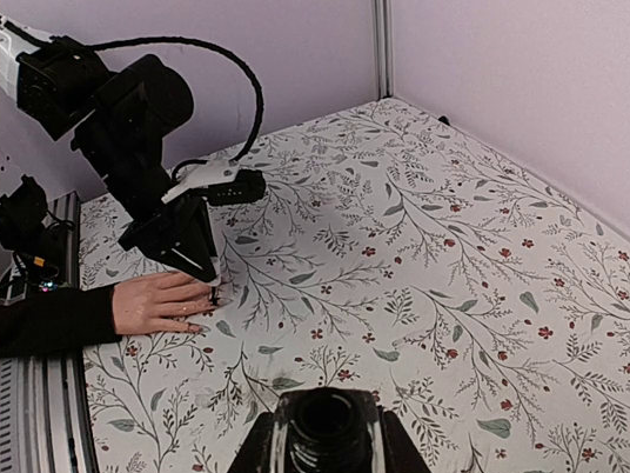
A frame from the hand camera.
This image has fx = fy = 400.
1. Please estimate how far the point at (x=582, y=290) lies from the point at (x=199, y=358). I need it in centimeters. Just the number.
44.8
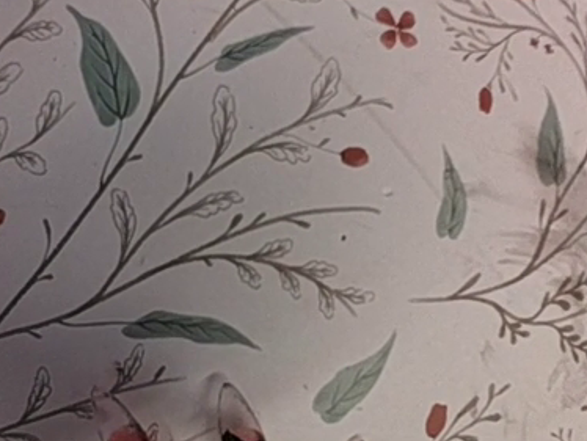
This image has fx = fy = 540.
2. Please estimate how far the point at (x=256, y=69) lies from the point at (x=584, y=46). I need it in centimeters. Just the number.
12.4
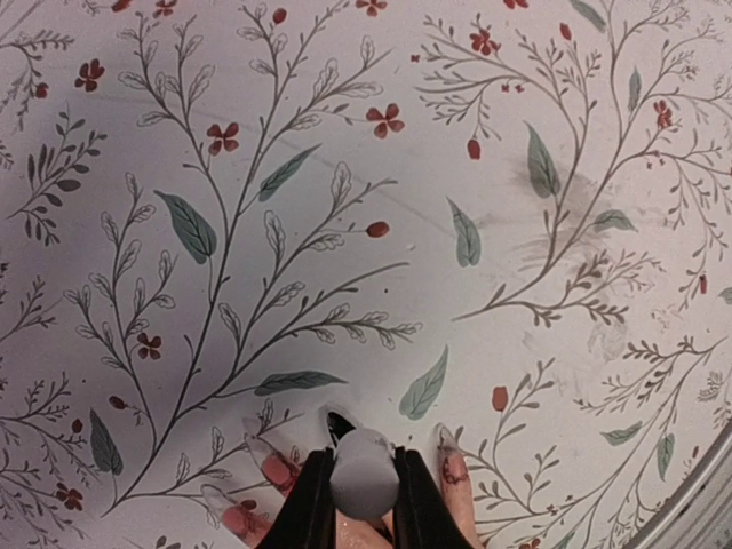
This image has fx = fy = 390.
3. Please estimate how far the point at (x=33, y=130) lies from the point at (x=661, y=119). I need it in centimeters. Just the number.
30.7
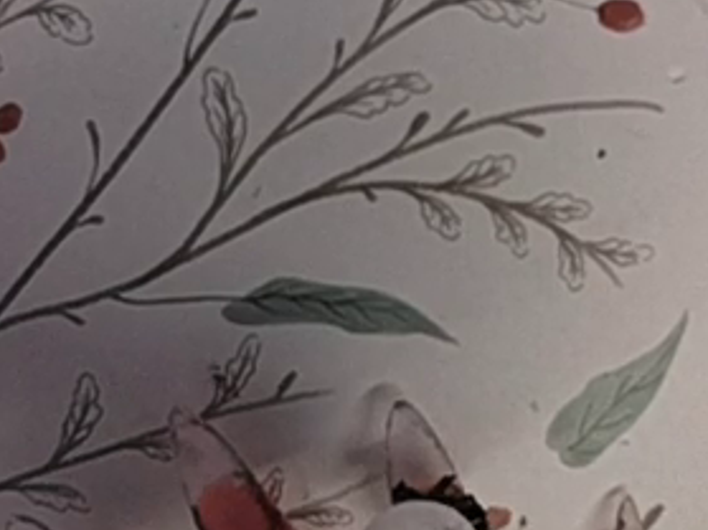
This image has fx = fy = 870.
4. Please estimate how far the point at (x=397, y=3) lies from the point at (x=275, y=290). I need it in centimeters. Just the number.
4.7
